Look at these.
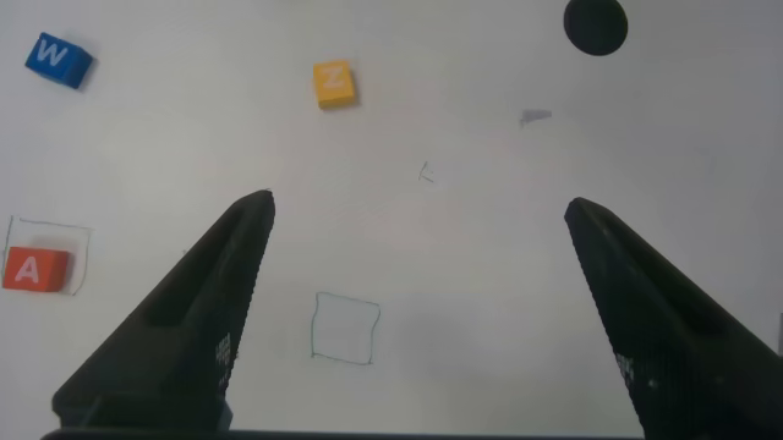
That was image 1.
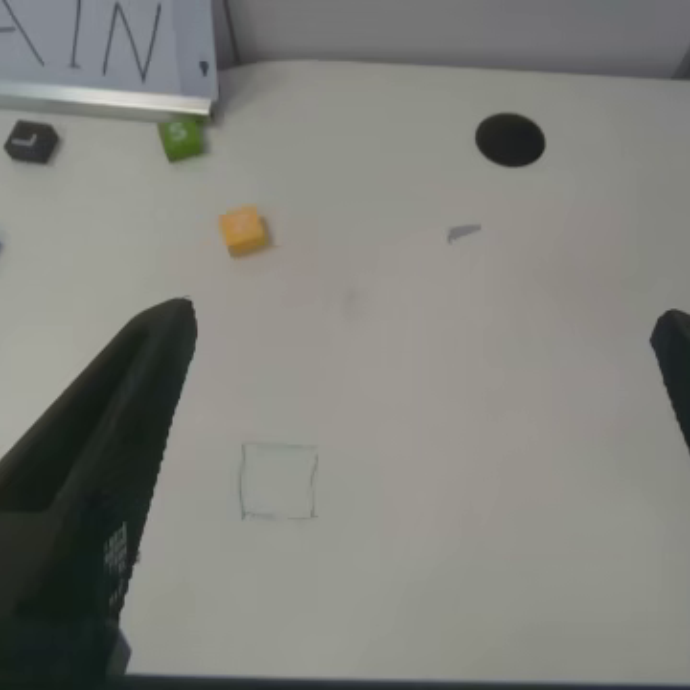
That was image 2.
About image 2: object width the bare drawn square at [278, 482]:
5 cm
